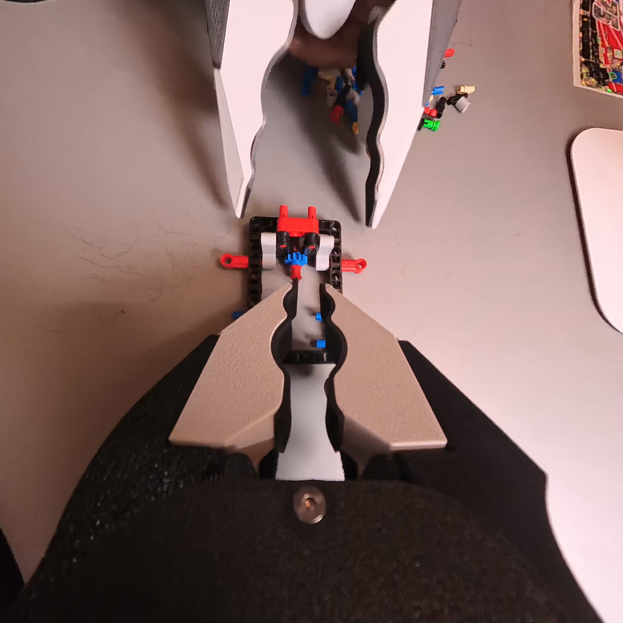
### Estimate how far from the lens the spot at pixel (474, 249) is. I need it in inches. No need to be exact. Say it as you would aloud.
Eight inches

### Distance, the spot at pixel (3, 184) to the spot at pixel (474, 249)? I need it in inches. No need to be exact. Say it as you would aloud.
Twelve inches

### Is it the case that the spot at pixel (57, 218) is closer to the camera than the spot at pixel (254, 314)? Yes or no?
No

